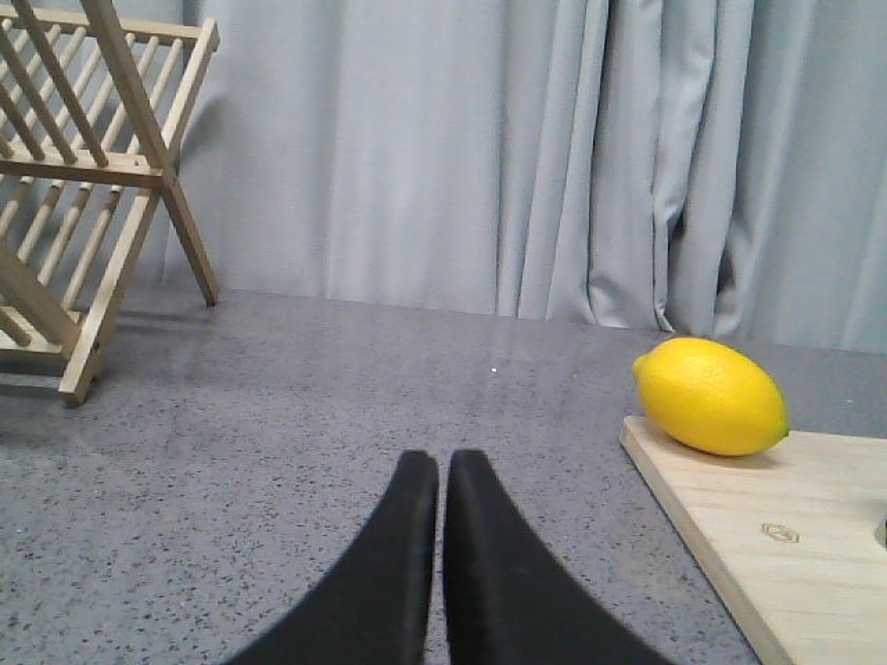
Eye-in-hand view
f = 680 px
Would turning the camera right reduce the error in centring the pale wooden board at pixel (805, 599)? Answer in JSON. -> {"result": "yes"}
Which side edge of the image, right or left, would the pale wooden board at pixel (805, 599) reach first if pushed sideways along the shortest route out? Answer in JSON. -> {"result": "right"}
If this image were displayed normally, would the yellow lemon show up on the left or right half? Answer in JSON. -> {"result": "right"}
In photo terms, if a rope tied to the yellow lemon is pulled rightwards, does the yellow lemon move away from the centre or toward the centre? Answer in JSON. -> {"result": "away from the centre"}
